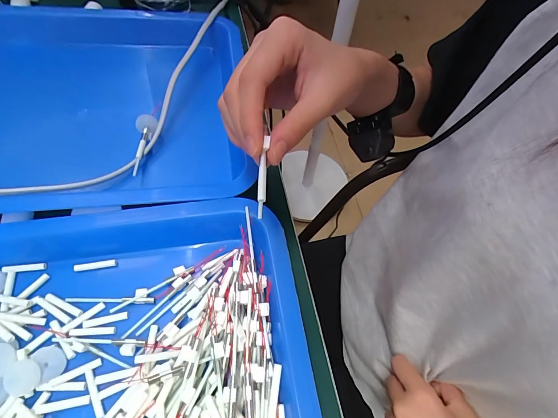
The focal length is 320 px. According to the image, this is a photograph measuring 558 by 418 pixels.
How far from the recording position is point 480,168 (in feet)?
0.800

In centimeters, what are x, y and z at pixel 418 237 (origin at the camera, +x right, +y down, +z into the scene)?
(13.8, 2.9, 32.7)

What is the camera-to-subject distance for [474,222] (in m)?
0.244

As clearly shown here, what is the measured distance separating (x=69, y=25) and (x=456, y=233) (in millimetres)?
438

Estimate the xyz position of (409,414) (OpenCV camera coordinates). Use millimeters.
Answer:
(114, 181, 289)

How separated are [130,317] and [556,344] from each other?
27.2 cm

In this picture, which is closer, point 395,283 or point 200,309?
point 200,309

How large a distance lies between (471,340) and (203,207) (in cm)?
24.3

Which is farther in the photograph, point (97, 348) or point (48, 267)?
point (48, 267)

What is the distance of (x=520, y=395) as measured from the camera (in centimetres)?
22.6

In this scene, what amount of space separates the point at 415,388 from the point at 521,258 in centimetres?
16.0

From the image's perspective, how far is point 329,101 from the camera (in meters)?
0.209

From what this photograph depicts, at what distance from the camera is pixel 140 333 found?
22.3 cm

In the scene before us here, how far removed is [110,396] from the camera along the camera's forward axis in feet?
0.661

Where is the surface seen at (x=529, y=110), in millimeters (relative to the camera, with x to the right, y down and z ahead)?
(164, -65, 218)

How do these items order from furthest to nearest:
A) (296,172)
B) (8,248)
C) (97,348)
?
1. (296,172)
2. (8,248)
3. (97,348)

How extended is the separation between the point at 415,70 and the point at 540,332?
0.950ft

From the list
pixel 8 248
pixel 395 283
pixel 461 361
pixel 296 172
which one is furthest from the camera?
pixel 296 172

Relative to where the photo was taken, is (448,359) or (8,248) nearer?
(8,248)

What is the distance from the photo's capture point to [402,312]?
332mm

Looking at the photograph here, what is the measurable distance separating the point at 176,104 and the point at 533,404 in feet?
1.236

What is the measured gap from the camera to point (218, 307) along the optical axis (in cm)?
22.4

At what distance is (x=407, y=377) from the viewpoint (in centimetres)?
31.3
